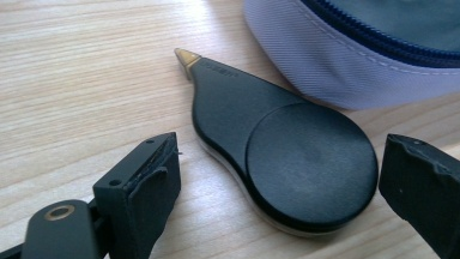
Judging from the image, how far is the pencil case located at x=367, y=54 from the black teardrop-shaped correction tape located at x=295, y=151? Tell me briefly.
Just about 39 millimetres.
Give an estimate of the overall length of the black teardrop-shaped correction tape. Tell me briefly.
70 millimetres end to end.
